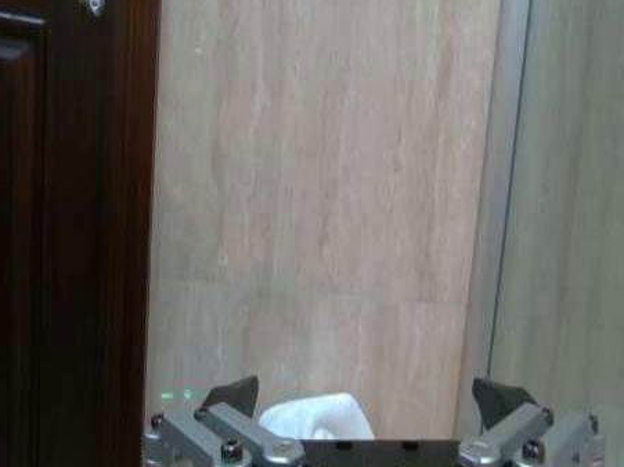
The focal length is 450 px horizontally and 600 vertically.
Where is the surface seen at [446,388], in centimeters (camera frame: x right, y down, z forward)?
(22.5, 19.4, 72.7)

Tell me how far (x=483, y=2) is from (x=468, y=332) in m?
0.389

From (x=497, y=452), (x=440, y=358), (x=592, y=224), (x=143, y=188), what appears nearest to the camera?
(x=497, y=452)

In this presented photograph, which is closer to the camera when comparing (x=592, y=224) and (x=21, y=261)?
(x=592, y=224)

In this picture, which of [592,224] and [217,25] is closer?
[592,224]

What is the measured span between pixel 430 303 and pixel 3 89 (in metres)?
0.705

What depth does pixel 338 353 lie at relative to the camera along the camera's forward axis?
70.9cm

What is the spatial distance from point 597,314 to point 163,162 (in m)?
0.574

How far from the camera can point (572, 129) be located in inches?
21.14

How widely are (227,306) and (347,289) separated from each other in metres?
0.185

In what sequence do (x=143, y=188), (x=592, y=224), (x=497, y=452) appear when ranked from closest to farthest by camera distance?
(x=497, y=452) → (x=592, y=224) → (x=143, y=188)

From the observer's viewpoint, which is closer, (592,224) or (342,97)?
(592,224)

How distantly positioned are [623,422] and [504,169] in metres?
0.330

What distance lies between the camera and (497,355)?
2.238ft

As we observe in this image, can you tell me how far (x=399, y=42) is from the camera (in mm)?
670

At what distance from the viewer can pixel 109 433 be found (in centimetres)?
65.9

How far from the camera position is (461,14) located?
675 millimetres

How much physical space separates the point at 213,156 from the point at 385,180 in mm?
258

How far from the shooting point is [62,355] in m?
0.770

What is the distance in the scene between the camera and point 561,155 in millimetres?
563

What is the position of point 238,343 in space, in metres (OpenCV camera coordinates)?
(-0.110, 0.126, 0.693)

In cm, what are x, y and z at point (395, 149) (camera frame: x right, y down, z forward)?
(13.0, -9.7, 68.6)

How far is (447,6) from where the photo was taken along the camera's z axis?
67.1 cm
